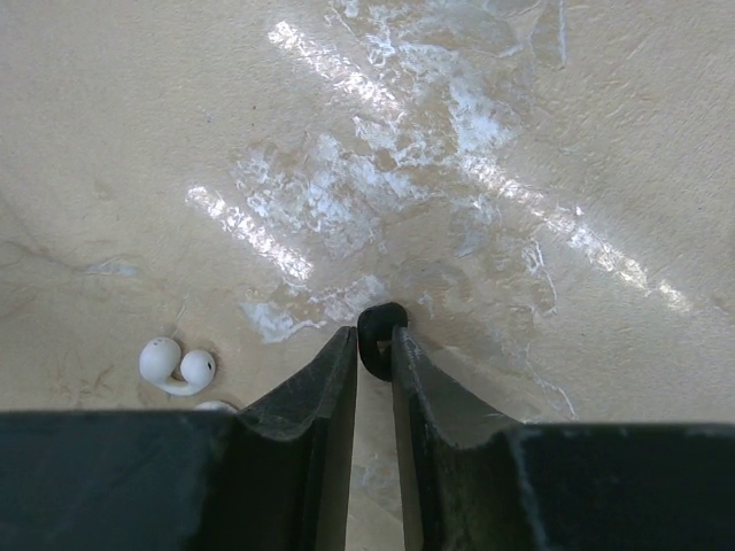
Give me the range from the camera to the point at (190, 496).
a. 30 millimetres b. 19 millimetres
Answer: a
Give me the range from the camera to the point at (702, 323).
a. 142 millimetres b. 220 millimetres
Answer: a
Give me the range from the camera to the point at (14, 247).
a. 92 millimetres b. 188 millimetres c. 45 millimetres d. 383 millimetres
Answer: b
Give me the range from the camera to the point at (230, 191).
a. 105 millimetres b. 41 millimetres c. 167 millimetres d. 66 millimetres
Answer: c
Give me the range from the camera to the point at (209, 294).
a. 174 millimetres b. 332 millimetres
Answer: a
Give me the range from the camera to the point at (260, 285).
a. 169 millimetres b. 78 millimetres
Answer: a
